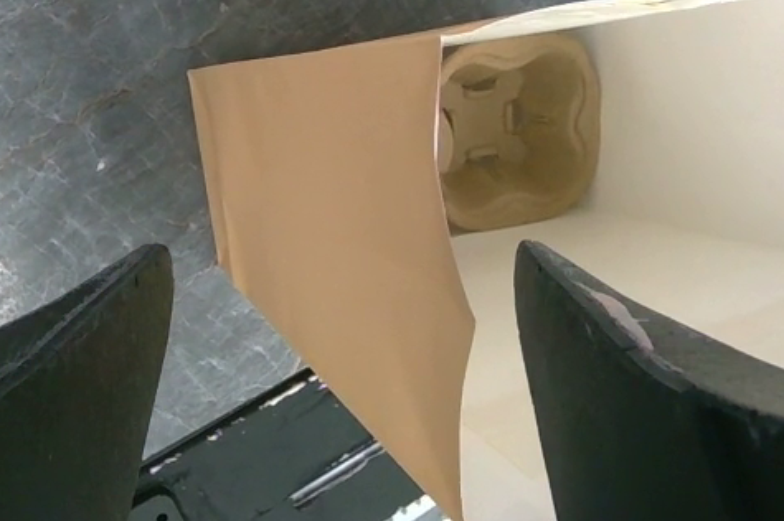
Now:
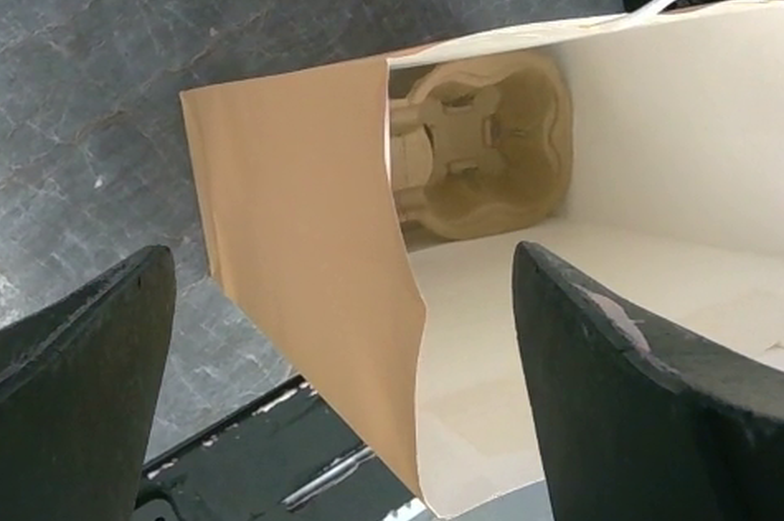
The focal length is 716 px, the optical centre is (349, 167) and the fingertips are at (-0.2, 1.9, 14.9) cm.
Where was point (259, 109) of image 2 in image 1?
[279, 90]
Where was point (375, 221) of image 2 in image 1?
[416, 210]
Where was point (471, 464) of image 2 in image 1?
[511, 486]
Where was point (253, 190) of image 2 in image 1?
[268, 177]
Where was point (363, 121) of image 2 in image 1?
[411, 103]
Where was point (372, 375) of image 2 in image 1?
[404, 385]
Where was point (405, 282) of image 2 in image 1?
[448, 280]
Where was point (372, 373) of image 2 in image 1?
[404, 383]
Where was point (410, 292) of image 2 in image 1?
[454, 292]
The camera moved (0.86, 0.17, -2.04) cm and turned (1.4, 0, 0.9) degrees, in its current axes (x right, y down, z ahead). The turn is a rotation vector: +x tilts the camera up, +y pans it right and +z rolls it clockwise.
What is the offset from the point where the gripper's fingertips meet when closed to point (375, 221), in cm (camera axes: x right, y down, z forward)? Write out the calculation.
Match in image 1: (416, 210)
Lens distortion: small
With the camera's turn undone = (416, 210) rotated by (-1.4, 0, -0.9) degrees = (417, 227)
Shift in x = 417 − 375 = 42 px
Pixels from centre = 417 − 349 = 68 px
Depth = (focal length × move right − pixels from centre × move ahead) ÷ shift = (716 × 0.86 − 68 × (-2.04)) ÷ 42 = (615.76 − (-138.72)) ÷ 42 = 754.48 ÷ 42 = 18.0 cm
Right of the camera = (x − centre x) × depth ÷ focal length = (375 − 349) × 18.0 ÷ 716 = 0.7 cm
Down from the camera = (y − centre y) × depth ÷ focal length = (221 − 167) × 18.0 ÷ 716 = 1.4 cm
From the fingertips = (right, down, depth) − fingertips = (0.7, 1.4, 18.0) − (-0.2, 1.9, 14.9) = (0.9, -0.5, 3.1) cm
Would the fingertips close on that exact spot? no
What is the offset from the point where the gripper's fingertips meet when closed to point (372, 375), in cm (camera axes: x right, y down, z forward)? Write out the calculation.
Match in image 1: (404, 385)
Lens distortion: small
With the camera's turn undone = (404, 385) rotated by (-1.4, 0, -0.9) degrees = (408, 403)
Shift in x = 408 − 372 = 36 px
Pixels from centre = 408 − 349 = 59 px
Depth = (focal length × move right − pixels from centre × move ahead) ÷ shift = (716 × 0.86 − 59 × (-2.04)) ÷ 36 = (615.76 − (-120.36)) ÷ 36 = 736.12 ÷ 36 = 20.4 cm
Right of the camera = (x − centre x) × depth ÷ focal length = (372 − 349) × 20.4 ÷ 716 = 0.7 cm
Down from the camera = (y − centre y) × depth ÷ focal length = (375 − 167) × 20.4 ÷ 716 = 5.9 cm
From the fingertips = (right, down, depth) − fingertips = (0.7, 5.9, 20.4) − (-0.2, 1.9, 14.9) = (0.9, 4.0, 5.5) cm
Would the fingertips close on that exact spot? no
